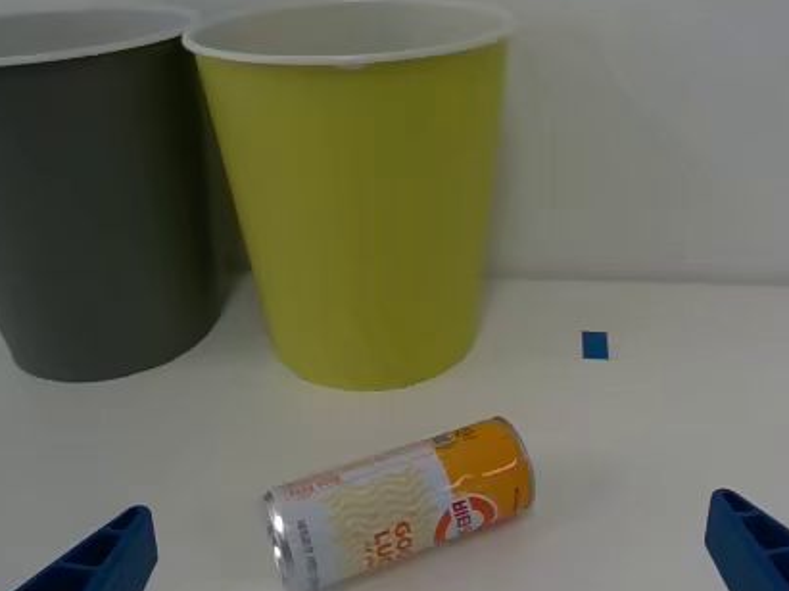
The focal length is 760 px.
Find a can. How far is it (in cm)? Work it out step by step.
Pixel: (402, 507)
Endpoints: (274, 548), (530, 463)
Size in pixels = √((530 - 274)² + (548 - 463)²) = 270 px
Physical size ≈ 13.5 cm
Distance from the camera = focal length × physical size / size in pixels = 760 × 13.5 / 270 = 38.0 cm
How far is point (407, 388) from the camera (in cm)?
52.2
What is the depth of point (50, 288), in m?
0.495
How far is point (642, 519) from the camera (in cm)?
41.2
